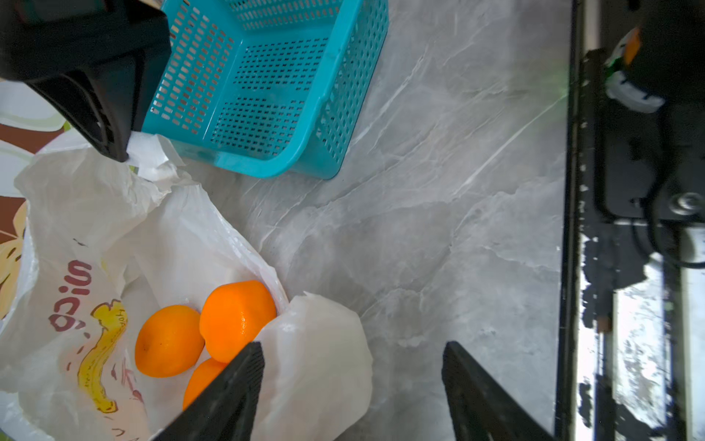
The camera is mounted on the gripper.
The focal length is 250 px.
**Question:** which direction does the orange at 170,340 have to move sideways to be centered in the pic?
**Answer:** right

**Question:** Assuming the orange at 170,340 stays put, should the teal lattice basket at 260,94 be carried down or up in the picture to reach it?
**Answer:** down

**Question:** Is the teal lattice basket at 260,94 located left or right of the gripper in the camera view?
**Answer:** left

